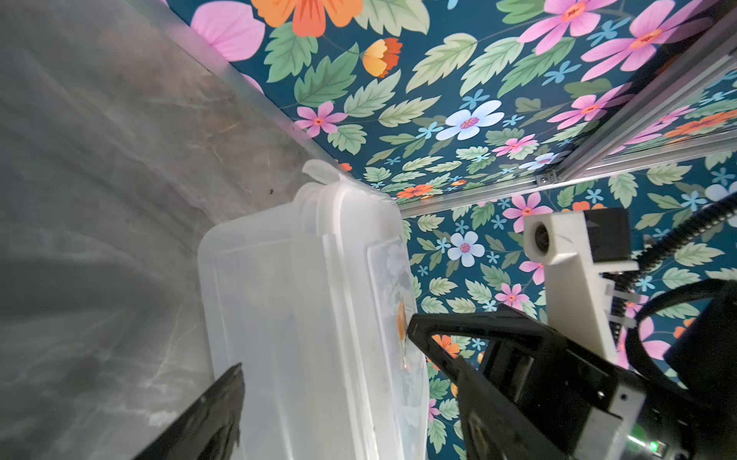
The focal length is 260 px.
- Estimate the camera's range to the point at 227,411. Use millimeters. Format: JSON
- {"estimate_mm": 80}
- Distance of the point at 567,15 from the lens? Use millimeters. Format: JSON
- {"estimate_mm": 210}
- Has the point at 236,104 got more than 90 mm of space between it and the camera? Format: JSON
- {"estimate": true}
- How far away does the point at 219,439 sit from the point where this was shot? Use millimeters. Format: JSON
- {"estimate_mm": 77}
